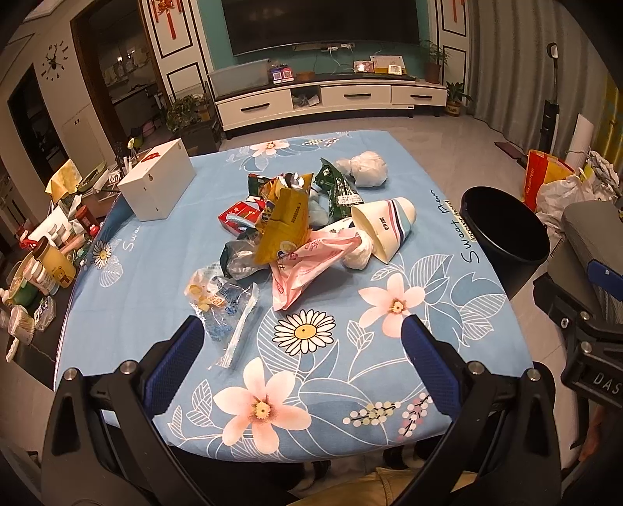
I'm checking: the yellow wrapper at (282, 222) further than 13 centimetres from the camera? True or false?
True
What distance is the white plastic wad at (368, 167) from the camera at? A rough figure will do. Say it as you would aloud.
Forty centimetres
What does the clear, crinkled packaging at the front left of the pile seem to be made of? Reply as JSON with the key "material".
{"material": "plastic"}
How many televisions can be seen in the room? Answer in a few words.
Just one television.
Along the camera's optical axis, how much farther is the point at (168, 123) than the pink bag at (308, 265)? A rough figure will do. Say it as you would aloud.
One hundred thirty-eight centimetres
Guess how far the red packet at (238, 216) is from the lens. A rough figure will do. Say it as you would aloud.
Thirty-seven centimetres
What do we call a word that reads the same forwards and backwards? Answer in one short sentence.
It is called a palindrome.
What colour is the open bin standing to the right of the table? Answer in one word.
Black
